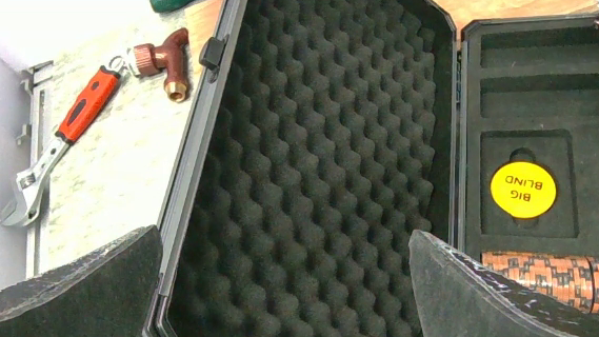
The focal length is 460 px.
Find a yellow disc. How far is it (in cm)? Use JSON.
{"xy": [521, 186], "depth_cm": 36.3}
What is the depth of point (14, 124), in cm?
62.7
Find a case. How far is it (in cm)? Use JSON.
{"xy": [360, 119], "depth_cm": 34.1}
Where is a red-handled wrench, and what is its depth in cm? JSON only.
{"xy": [19, 213], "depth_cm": 54.0}
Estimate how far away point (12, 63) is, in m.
0.662
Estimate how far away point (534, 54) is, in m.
0.414
